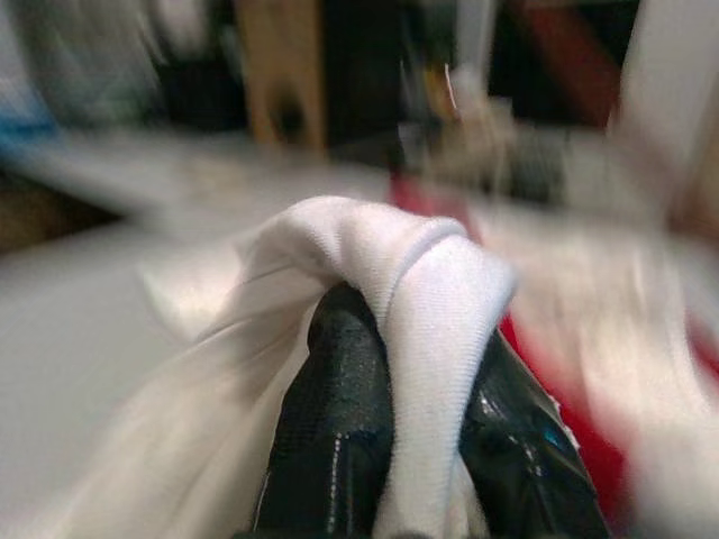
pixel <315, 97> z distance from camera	83 cm
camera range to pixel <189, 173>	84 cm
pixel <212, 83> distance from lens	94 cm
